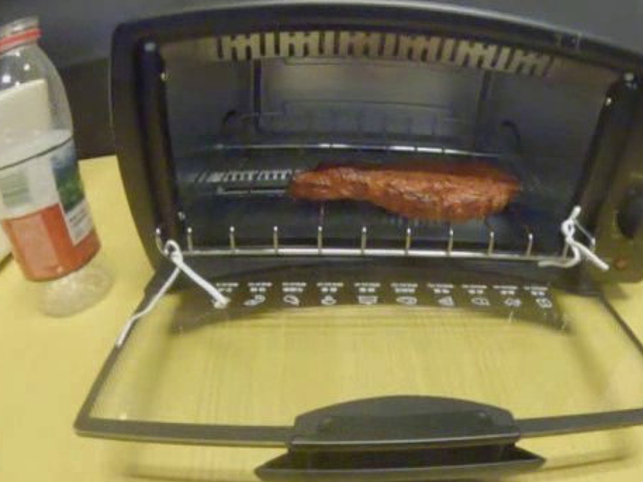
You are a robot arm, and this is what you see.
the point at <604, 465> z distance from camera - 17 centimetres
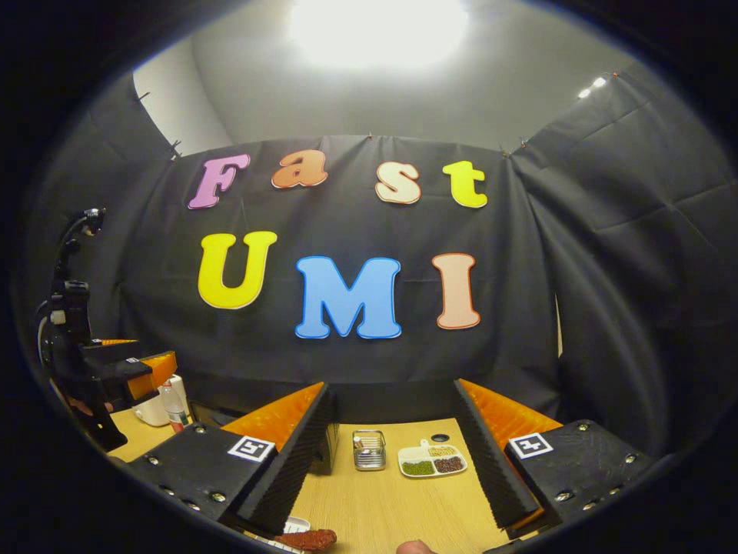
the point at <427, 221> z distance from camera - 88 centimetres
